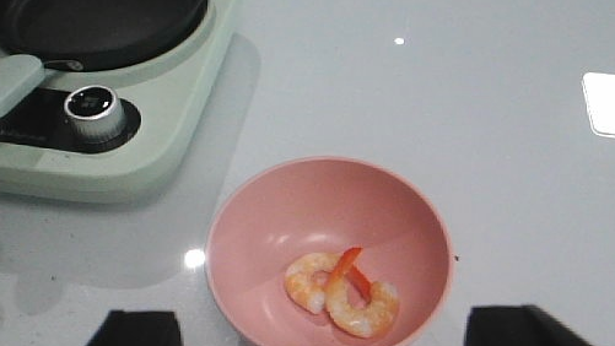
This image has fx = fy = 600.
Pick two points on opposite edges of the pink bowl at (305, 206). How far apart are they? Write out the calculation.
Real size ≈ 13.0 cm
Opposite edges: (221, 208), (433, 314)
Size in pixels = √((433 − 221)² + (314 − 208)²) = 237 px
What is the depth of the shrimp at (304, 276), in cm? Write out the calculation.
Real size ≈ 2.3 cm
Opposite edges: (287, 271), (323, 283)
Size in pixels = √((323 − 287)² + (283 − 271)²) = 38 px
Distance from the camera = focal length × real size ÷ size in pixels = 600 × 2.3 ÷ 38 = 36.3 cm
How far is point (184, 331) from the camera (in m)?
0.35
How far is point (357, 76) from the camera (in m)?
0.50
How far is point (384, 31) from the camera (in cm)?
54.2
